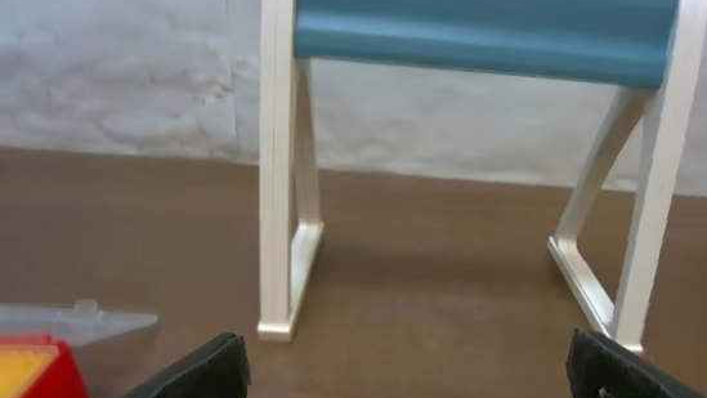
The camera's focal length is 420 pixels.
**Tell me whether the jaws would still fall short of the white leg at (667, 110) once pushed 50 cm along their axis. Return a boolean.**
False

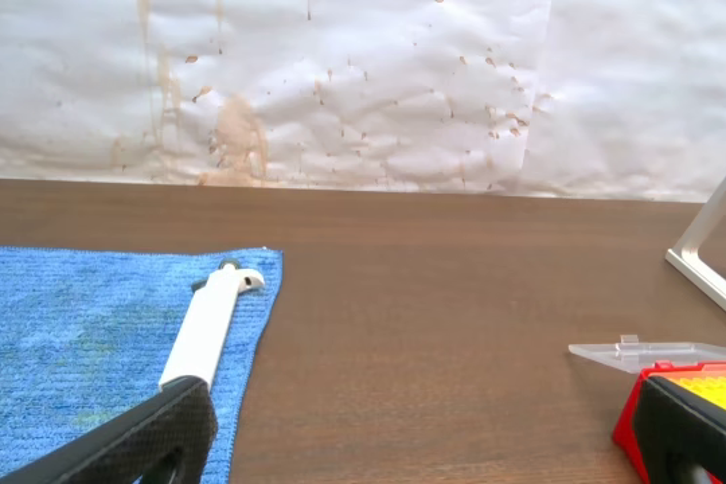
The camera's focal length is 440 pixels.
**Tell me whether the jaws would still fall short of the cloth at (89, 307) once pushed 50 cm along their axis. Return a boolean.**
False

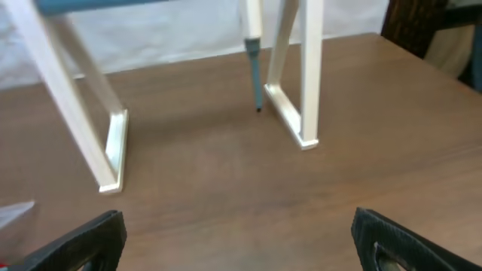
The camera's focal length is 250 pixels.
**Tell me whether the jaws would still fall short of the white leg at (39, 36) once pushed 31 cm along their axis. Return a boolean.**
False

